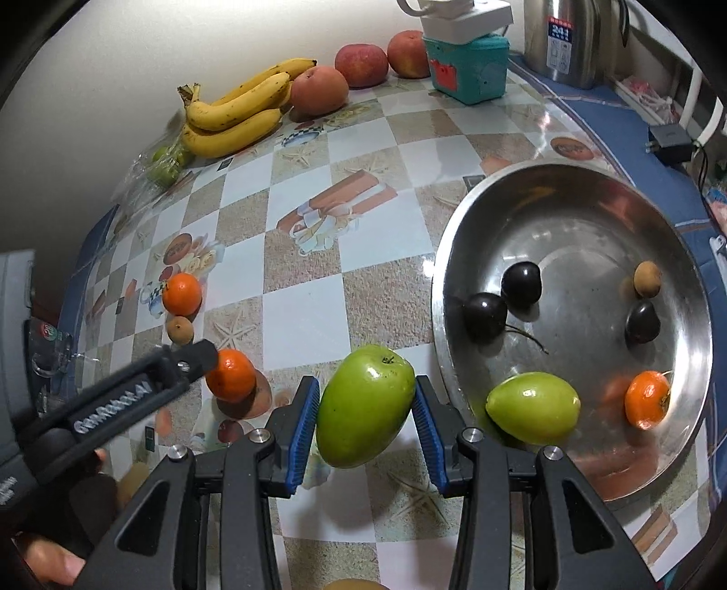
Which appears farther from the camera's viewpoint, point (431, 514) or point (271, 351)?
point (271, 351)

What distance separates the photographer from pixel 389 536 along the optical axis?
12.8 cm

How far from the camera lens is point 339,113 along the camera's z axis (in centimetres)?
27.5

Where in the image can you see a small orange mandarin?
[646, 400]

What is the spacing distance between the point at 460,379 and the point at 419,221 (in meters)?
0.120

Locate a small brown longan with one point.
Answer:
(647, 278)

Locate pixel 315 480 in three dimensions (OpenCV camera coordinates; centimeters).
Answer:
(-3.0, 10.8, 15.3)

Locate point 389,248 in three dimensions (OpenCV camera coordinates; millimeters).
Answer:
(19, -46, 194)

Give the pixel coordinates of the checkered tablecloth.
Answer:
(305,313)

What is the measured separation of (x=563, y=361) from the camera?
0.452ft

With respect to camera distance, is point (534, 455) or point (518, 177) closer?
point (534, 455)

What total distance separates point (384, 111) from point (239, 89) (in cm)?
21.8

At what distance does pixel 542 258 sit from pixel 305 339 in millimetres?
176

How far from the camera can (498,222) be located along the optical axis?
0.545ft

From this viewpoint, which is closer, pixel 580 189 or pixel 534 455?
pixel 534 455

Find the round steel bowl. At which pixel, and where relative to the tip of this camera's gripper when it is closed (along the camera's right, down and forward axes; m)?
(442, 254), offset (0.044, -0.068, 0.018)

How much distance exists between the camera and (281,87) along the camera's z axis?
0.846 feet

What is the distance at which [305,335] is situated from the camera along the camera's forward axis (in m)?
0.189

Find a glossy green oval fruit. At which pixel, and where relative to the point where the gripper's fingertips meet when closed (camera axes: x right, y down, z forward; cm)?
(365, 411), offset (0.0, 0.0, -3.1)

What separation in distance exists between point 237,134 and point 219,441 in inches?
13.80

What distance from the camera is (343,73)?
10.67 inches

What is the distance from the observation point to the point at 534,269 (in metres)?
0.141
